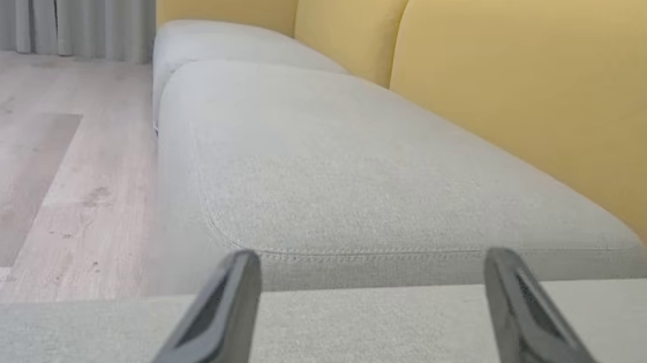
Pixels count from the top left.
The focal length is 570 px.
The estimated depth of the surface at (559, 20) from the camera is 933 millimetres.
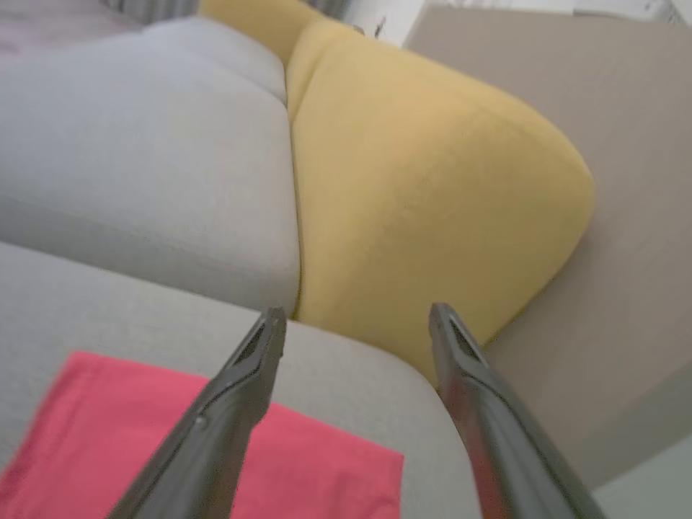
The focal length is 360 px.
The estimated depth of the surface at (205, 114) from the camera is 764 millimetres.
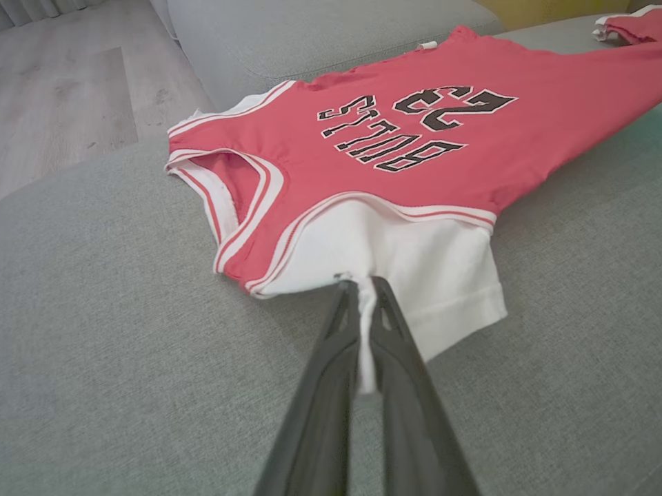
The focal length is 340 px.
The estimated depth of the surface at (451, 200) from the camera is 219 millimetres.
